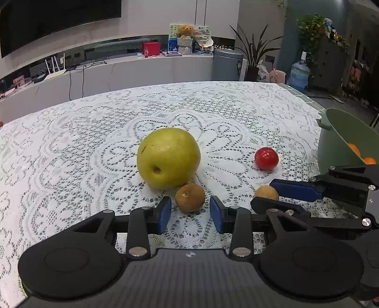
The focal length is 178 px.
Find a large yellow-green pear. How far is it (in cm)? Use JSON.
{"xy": [169, 158], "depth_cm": 14.7}
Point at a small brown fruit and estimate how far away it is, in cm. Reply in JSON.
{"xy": [190, 198], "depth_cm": 15.0}
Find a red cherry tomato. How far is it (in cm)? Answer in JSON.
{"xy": [266, 158], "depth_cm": 20.0}
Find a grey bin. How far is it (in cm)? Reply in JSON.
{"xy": [227, 64], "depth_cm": 126.2}
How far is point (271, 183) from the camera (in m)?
0.17
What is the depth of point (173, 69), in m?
1.34
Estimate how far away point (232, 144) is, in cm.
24.8
